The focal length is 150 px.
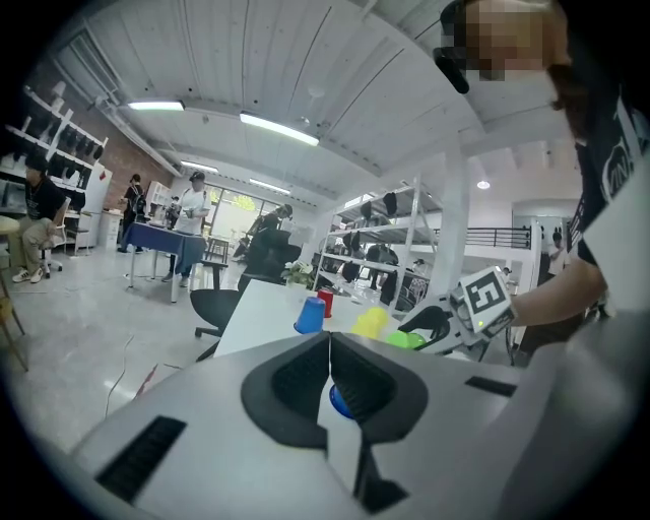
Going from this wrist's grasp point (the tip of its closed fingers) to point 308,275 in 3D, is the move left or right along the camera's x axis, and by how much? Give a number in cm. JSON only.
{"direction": "left", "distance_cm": 7.1}

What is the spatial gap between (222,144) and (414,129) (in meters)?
3.814

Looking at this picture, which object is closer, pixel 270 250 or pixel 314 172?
pixel 270 250

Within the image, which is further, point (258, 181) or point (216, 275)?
point (258, 181)

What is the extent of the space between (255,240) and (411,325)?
1436 mm

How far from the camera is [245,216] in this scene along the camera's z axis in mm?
4680

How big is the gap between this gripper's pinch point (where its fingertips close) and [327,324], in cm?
33.0

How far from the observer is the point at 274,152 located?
2.867m

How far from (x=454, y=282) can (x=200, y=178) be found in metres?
3.344

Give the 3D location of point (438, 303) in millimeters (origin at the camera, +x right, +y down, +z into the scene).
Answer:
(205, 82, 241)

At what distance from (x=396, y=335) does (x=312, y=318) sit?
0.175m

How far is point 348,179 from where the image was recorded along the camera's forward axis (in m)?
3.417

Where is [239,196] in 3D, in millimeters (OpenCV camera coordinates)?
(-2935, -2084, 4528)

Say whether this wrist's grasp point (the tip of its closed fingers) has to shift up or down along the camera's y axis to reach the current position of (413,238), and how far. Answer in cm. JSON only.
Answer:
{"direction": "up", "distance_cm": 29.8}

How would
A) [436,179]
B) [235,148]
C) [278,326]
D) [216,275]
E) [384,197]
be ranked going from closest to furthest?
[278,326] → [216,275] → [384,197] → [436,179] → [235,148]

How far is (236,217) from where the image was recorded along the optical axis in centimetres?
461.1

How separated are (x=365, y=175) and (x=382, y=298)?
2675mm

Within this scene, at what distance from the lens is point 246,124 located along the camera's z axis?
200.6cm

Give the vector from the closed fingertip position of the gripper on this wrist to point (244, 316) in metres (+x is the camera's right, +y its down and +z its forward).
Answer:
(-0.199, 0.081, 0.209)

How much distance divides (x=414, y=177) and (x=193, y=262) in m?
3.562

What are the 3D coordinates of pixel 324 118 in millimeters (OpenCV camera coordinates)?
(-36, -2060, 1784)

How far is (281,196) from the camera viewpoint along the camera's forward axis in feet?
16.174

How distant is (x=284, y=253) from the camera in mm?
1289

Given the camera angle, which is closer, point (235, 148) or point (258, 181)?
point (235, 148)

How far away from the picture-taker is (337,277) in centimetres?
256.8

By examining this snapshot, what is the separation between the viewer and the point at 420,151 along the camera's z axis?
1.839 meters

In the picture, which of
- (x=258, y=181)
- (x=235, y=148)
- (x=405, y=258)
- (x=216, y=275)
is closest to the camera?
(x=216, y=275)
